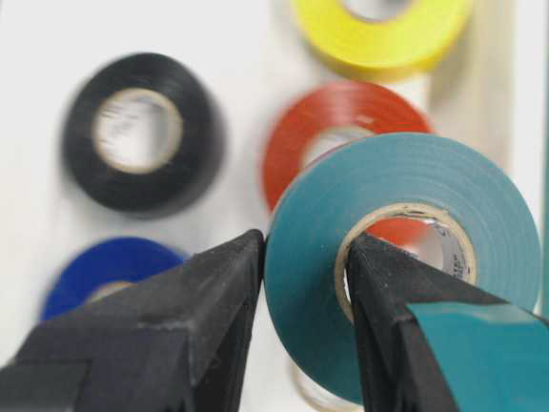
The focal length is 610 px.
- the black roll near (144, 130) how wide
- 67 millimeters
